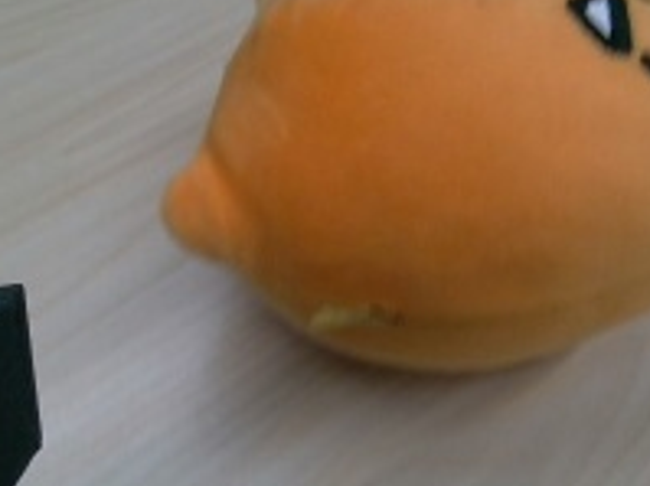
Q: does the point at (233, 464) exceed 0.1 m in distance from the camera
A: Yes
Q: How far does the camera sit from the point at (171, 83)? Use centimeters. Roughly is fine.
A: ~29 cm
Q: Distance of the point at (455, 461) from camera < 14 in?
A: Yes
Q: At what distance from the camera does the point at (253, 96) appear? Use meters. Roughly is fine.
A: ~0.16 m
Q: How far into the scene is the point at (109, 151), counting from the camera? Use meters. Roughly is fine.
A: ~0.27 m
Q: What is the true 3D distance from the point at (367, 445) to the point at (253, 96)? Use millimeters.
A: ~102 mm
